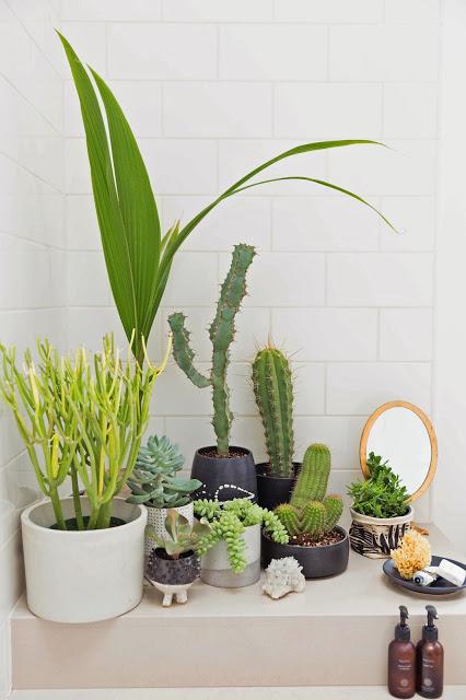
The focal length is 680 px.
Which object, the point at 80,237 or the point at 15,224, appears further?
the point at 80,237

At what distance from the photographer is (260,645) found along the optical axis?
1117mm

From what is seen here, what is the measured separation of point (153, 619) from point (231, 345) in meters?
0.64

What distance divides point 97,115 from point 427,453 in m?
0.96

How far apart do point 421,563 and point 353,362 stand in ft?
1.63

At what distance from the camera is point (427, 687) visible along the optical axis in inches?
42.8

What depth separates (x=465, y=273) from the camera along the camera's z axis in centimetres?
153

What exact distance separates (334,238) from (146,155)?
455mm

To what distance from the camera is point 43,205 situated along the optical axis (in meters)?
1.31

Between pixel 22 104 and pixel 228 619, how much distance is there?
3.07 feet

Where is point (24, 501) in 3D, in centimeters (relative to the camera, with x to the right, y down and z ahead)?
(-36, 26, 119)

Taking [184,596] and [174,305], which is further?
[174,305]

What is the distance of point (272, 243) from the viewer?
1.52 meters

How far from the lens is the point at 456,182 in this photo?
152cm

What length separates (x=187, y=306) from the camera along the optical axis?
4.99 feet

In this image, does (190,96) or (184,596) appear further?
(190,96)

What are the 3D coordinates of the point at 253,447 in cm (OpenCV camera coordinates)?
(5, 22, 155)

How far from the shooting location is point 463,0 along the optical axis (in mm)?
1505

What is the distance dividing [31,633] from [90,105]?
879mm

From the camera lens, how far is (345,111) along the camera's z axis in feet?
4.95

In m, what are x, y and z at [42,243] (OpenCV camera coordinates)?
(-0.37, -0.20, 1.31)
